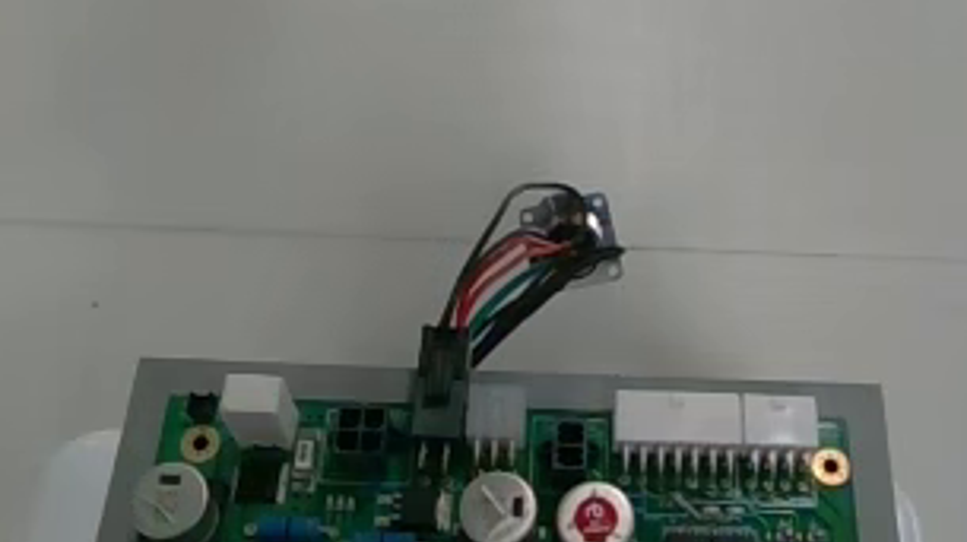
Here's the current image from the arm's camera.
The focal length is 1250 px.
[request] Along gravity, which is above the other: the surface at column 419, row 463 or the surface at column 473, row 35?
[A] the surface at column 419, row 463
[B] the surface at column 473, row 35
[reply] [A]
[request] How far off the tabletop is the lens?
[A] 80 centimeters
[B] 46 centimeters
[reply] [B]
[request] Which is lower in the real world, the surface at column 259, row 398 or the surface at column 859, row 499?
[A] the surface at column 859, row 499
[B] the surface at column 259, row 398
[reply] [A]
